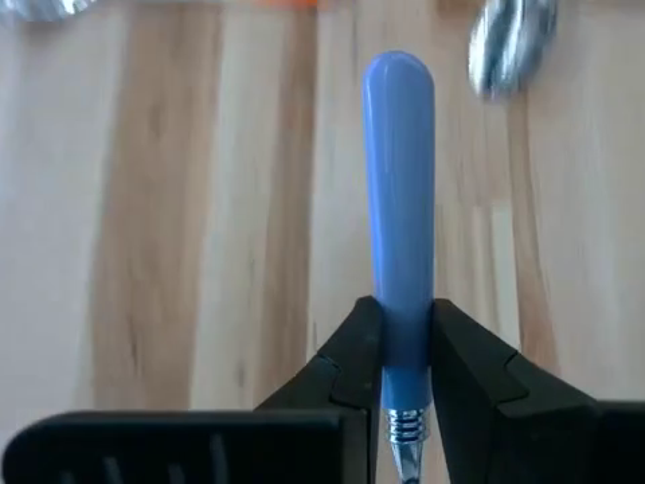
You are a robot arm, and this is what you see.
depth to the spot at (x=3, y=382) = 17.6 centimetres
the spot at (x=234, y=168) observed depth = 19.3 centimetres
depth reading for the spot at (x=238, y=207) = 18.9 centimetres
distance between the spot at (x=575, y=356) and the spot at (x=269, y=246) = 13.6 centimetres
